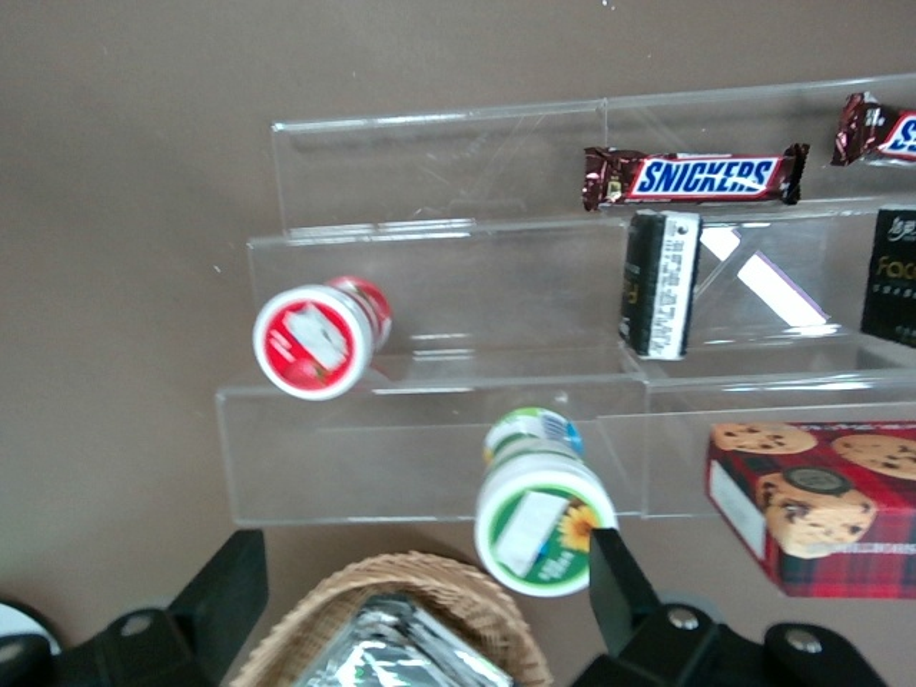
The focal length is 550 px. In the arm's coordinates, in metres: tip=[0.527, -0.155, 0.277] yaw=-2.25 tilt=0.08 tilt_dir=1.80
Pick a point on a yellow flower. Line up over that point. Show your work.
Yellow flower: at (577, 525)
Going straight down, the gripper lands at: (472, 342)
Error right in the picture ≈ 0.050 m
Error up in the picture ≈ -0.028 m
Picture right, in the arm's axes = (cos(yaw), sin(yaw)) = (cos(-2.25), sin(-2.25)) = (-0.628, -0.778)
Picture up, in the arm's axes = (-sin(yaw), cos(yaw)) = (0.778, -0.628)
Move = error right · picture right + error up · picture up = 0.050 · (-0.628, -0.778) + (-0.028) · (0.778, -0.628) = (-0.053, -0.021) m
Goal = tip + move = (0.527, -0.155) + (-0.053, -0.021) = (0.474, -0.176) m
Distance to move = √((-0.053)² + (-0.021)²) = 0.057 m
Lined up already (within 0.02 m)? 0.057 ≥ 0.02, so no
